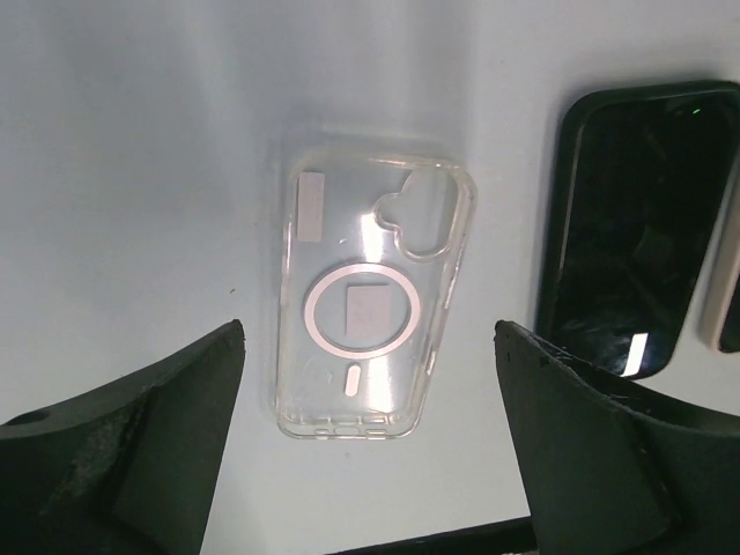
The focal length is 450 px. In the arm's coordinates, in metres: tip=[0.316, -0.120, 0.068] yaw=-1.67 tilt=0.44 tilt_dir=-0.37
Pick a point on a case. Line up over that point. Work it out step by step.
Case: at (376, 228)
Going straight down, the gripper lands at: (353, 263)
Gap right in the image: about 0.010 m
Gap up in the image: about 0.016 m
Image right, in the arm's axes = (cos(yaw), sin(yaw)) = (cos(-1.67), sin(-1.67)) = (-0.099, -0.995)
Image up, in the arm's axes = (-sin(yaw), cos(yaw)) = (0.995, -0.099)
Move = gap right * image right + gap up * image up = 0.010 * (-0.099, -0.995) + 0.016 * (0.995, -0.099) = (0.015, -0.012) m
Goal = tip + move = (0.316, -0.120) + (0.015, -0.012) = (0.331, -0.132) m
Length of the move = sqrt(0.015^2 + (-0.012)^2) = 0.019 m
Lined up to begin with (within 0.02 m)? 0.019 < 0.02, so yes
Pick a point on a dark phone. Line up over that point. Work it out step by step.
Dark phone: at (645, 155)
Going straight down, the gripper lands at: (353, 263)
Gap right in the image: about 0.120 m
Gap up in the image: about 0.045 m
Image right, in the arm's axes = (cos(yaw), sin(yaw)) = (cos(-1.67), sin(-1.67)) = (-0.099, -0.995)
Image up, in the arm's axes = (-sin(yaw), cos(yaw)) = (0.995, -0.099)
Move = gap right * image right + gap up * image up = 0.120 * (-0.099, -0.995) + 0.045 * (0.995, -0.099) = (0.033, -0.124) m
Goal = tip + move = (0.316, -0.120) + (0.033, -0.124) = (0.349, -0.244) m
Length of the move = sqrt(0.033^2 + (-0.124)^2) = 0.128 m
Lined up to begin with (within 0.02 m)? 0.128 >= 0.02, so no
